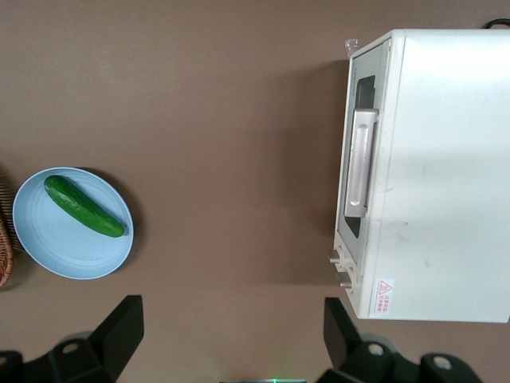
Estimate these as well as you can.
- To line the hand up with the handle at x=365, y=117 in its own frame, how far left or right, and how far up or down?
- right by 0.13 meters and up by 0.11 meters
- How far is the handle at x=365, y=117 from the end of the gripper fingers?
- 0.28 meters
